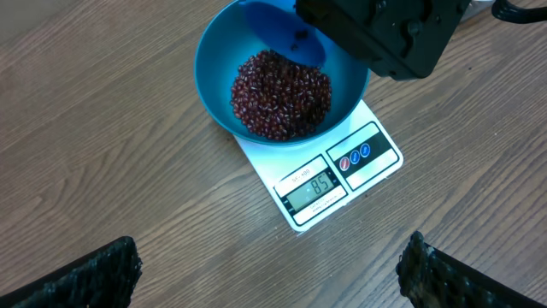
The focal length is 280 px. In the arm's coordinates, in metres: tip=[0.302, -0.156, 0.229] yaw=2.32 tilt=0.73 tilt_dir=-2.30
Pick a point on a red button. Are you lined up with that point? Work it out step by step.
Red button: at (344, 162)
Where the gripper would land, going straight down: (288, 237)
Error right in the image: about 0.066 m
Error up in the image: about 0.084 m
Image right, in the arm's axes = (cos(yaw), sin(yaw)) = (cos(2.32), sin(2.32)) = (-0.681, 0.732)
Image up, in the arm's axes = (-sin(yaw), cos(yaw)) = (-0.732, -0.681)
Move = error right * image right + error up * image up = 0.066 * (-0.681, 0.732) + 0.084 * (-0.732, -0.681) = (-0.106, -0.009) m
Target = tip + move = (0.302, -0.156) + (-0.106, -0.009) = (0.196, -0.165) m
Length of the move = sqrt((-0.106)^2 + (-0.009)^2) = 0.106 m
Lined up (within 0.02 m)? 0.106 >= 0.02, so no
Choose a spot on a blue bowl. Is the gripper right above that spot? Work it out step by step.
Blue bowl: at (231, 43)
Where the gripper would land, going straight down: (288, 237)
Error right in the image: about -0.061 m
Error up in the image: about 0.207 m
Image right, in the arm's axes = (cos(yaw), sin(yaw)) = (cos(2.32), sin(2.32)) = (-0.681, 0.732)
Image up, in the arm's axes = (-sin(yaw), cos(yaw)) = (-0.732, -0.681)
Move = error right * image right + error up * image up = -0.061 * (-0.681, 0.732) + 0.207 * (-0.732, -0.681) = (-0.110, -0.186) m
Target = tip + move = (0.302, -0.156) + (-0.110, -0.186) = (0.192, -0.342) m
Length of the move = sqrt((-0.110)^2 + (-0.186)^2) = 0.216 m
Lined up (within 0.02 m)? 0.216 >= 0.02, so no
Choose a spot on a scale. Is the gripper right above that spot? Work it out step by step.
Scale: at (318, 172)
Where the gripper would land, going straight down: (288, 237)
Error right in the image: about 0.036 m
Error up in the image: about 0.072 m
Image right, in the arm's axes = (cos(yaw), sin(yaw)) = (cos(2.32), sin(2.32)) = (-0.681, 0.732)
Image up, in the arm's axes = (-sin(yaw), cos(yaw)) = (-0.732, -0.681)
Move = error right * image right + error up * image up = 0.036 * (-0.681, 0.732) + 0.072 * (-0.732, -0.681) = (-0.077, -0.023) m
Target = tip + move = (0.302, -0.156) + (-0.077, -0.023) = (0.225, -0.179) m
Length of the move = sqrt((-0.077)^2 + (-0.023)^2) = 0.080 m
Lined up (within 0.02 m)? 0.080 >= 0.02, so no
